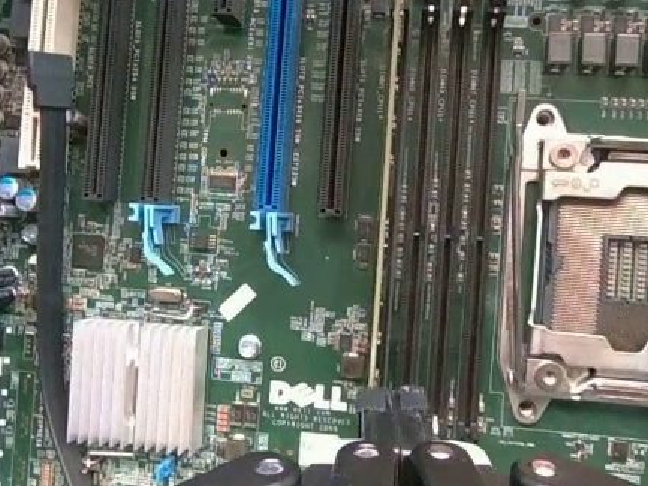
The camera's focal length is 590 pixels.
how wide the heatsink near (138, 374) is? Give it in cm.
Probably around 4.5 centimetres.
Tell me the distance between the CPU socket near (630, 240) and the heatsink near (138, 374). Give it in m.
0.165 metres or so.
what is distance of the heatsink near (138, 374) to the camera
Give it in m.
0.193 metres, roughly.
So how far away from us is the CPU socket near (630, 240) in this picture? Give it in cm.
18.5 centimetres, roughly.
